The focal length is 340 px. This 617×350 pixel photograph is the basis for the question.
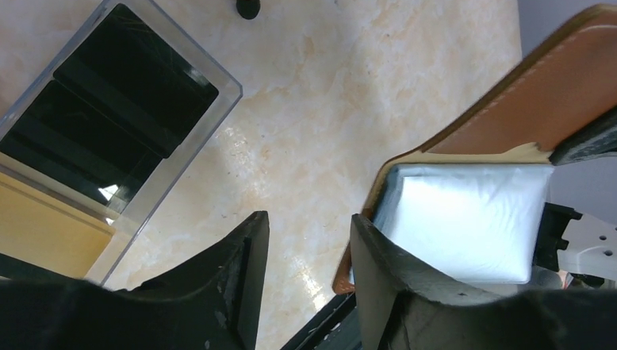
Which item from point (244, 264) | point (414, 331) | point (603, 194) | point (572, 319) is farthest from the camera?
point (603, 194)

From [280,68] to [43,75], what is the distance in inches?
7.24

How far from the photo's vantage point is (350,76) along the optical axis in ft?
1.240

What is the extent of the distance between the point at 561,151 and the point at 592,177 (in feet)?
2.360

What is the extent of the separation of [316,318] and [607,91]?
0.370 metres

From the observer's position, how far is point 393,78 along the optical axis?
42.0cm

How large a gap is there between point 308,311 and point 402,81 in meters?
0.303

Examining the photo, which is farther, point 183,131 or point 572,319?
point 183,131

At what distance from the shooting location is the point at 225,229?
321 mm

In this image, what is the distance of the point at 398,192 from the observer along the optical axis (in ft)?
0.457

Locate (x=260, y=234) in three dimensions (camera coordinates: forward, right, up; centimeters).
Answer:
(12.3, -1.7, -2.1)

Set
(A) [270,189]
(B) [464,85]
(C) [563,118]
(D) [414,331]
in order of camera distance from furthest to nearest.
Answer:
(B) [464,85]
(A) [270,189]
(C) [563,118]
(D) [414,331]

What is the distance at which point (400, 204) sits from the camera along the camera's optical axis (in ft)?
0.466

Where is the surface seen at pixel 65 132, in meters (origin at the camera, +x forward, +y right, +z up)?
(0.227, -0.163, 0.028)

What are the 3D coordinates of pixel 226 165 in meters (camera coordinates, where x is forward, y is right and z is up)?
(0.311, -0.074, 0.009)

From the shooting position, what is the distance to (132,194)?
0.262 meters

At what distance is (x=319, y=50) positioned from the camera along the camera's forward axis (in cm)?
34.9

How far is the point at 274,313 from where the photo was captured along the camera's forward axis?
372 millimetres

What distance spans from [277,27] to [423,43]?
0.717 feet

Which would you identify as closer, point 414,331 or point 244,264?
point 414,331

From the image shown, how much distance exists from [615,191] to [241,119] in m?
0.763

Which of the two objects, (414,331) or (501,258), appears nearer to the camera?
(414,331)

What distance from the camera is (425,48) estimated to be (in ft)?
1.459
